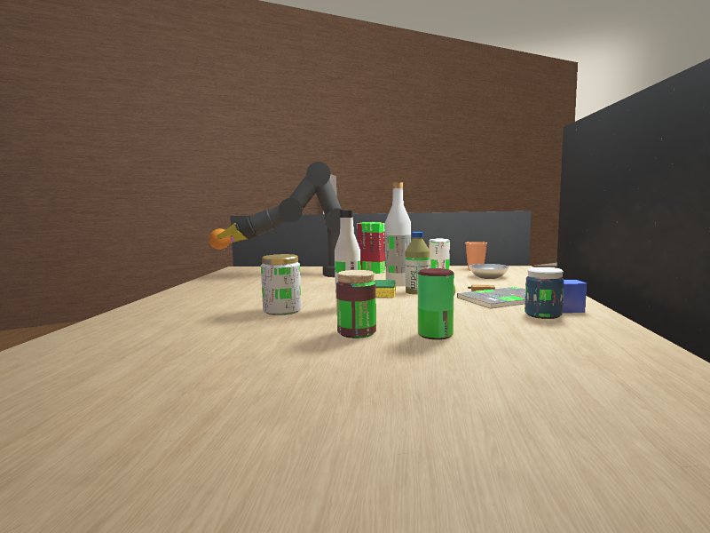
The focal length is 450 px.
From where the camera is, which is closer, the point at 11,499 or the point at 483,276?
the point at 11,499

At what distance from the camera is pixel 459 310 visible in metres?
1.01

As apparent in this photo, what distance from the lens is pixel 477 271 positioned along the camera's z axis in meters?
1.39

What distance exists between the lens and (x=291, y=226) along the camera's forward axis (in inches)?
71.27

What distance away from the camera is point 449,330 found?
2.648ft

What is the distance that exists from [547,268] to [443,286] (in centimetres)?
30.6

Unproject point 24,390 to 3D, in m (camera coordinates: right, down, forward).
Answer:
(-0.460, 0.172, 0.620)

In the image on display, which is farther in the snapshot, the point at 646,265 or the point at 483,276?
the point at 483,276

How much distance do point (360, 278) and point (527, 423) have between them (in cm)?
38.7

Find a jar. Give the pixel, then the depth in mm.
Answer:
(356, 304), 809 mm

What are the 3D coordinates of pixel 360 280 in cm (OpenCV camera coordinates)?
(1.0, 2.5, 80.6)

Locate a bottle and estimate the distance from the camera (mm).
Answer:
[397, 237], 1286 mm

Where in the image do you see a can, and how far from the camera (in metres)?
(439, 253), 1.416 metres

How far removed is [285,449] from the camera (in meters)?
0.46

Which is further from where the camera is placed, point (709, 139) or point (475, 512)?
point (709, 139)

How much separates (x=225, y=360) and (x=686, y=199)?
0.92 meters

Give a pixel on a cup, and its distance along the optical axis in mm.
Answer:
(476, 252), 1533 mm

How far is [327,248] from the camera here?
5.926ft

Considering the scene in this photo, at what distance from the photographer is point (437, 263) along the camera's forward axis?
1.42 metres

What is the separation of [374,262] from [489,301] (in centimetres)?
56.7

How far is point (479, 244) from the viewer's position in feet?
5.00
